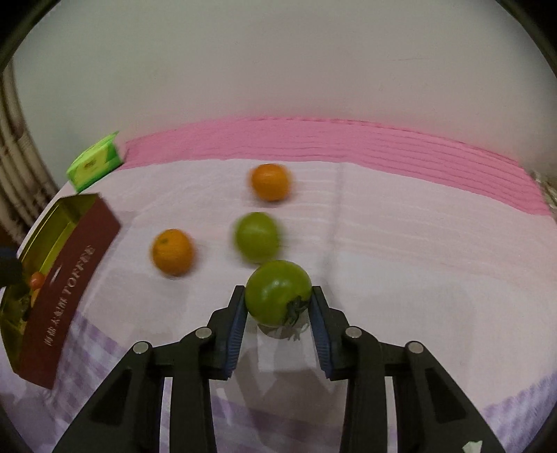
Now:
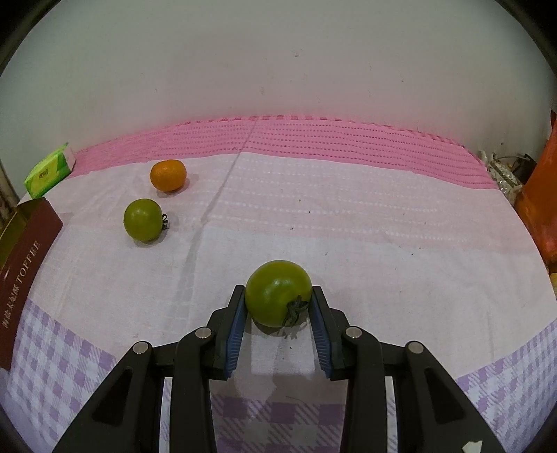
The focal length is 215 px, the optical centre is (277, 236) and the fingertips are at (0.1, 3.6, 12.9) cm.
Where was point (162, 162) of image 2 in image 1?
[265, 166]
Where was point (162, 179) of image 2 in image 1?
[268, 185]
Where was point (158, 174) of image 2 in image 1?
[262, 179]
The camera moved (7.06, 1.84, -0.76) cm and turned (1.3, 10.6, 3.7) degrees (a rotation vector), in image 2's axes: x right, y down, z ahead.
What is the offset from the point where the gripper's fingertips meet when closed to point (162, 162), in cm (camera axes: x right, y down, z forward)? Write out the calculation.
In image 1: (265, 166)
Lens distortion: too large to triangulate
Depth ≈ 19.2 cm
Right of the camera ≈ -12.0 cm
Down from the camera ≈ -7.7 cm
Offset = (right, down, depth) - fingertips = (-12.0, -7.7, 19.2) - (0.1, 3.6, 12.9) = (-12.1, -11.3, 6.3) cm
Is that point where the fingertips would close? no
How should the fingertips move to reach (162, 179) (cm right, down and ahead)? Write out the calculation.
In image 1: (268, 185)
Lens distortion: too large to triangulate
Depth ≈ 18.8 cm
Right of the camera ≈ -11.5 cm
Down from the camera ≈ -5.7 cm
Offset = (right, down, depth) - fingertips = (-11.5, -5.7, 18.8) - (0.1, 3.6, 12.9) = (-11.6, -9.3, 5.9) cm
Is that point where the fingertips would close? no
